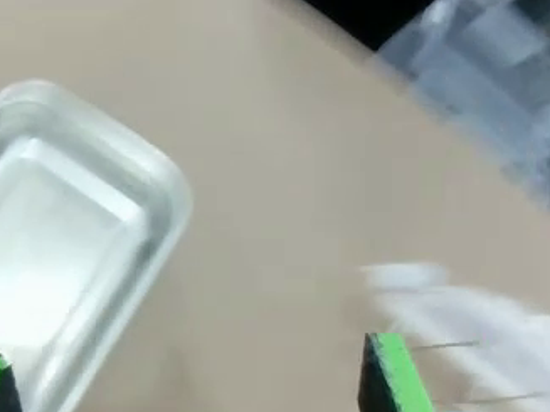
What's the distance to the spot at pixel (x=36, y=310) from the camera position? Its depth is about 34.8 cm.
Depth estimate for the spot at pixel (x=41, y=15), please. I'd say 39.5 cm.
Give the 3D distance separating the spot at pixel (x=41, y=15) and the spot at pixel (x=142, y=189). roughly 14.8 cm
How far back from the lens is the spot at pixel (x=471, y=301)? That's 30.5 cm.
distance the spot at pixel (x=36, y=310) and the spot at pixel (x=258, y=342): Around 14.6 cm.
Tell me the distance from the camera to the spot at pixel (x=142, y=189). About 38.0 cm.
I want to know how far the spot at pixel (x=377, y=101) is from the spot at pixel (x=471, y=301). Straight line: 22.8 cm.
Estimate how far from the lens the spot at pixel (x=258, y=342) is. Around 39.9 cm.
